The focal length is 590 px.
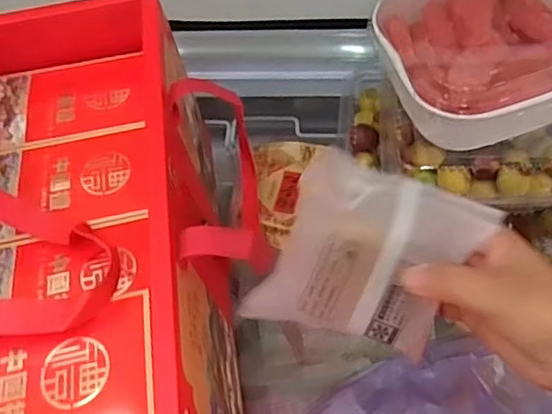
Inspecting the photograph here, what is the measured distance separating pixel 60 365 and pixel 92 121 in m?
0.248

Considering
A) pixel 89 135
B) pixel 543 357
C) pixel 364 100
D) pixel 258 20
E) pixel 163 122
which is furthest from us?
pixel 258 20

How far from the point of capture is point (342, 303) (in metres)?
0.331

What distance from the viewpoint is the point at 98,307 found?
1.304 ft

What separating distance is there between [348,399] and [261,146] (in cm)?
29.6

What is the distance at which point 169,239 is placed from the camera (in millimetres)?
415

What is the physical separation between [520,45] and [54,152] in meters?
0.406

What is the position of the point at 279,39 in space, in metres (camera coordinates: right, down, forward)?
(0.008, -0.265, 0.926)

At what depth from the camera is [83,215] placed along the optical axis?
49.4cm

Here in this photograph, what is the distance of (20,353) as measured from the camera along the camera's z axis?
390mm

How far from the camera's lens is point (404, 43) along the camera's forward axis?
0.468 meters

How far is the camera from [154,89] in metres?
0.486

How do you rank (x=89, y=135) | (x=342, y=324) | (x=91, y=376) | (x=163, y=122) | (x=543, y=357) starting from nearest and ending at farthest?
(x=543, y=357)
(x=342, y=324)
(x=91, y=376)
(x=163, y=122)
(x=89, y=135)

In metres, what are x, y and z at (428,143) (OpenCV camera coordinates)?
(0.129, -0.054, 0.487)

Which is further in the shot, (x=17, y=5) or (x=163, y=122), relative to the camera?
(x=17, y=5)

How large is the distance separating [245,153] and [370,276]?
0.279 m

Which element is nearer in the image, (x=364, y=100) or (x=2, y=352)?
(x=2, y=352)

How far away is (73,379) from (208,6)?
0.512 meters

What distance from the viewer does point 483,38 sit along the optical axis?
46.1 centimetres

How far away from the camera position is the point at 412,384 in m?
0.509

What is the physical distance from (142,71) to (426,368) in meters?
0.356

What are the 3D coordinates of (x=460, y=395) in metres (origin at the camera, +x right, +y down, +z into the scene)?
(0.156, 0.159, 0.488)
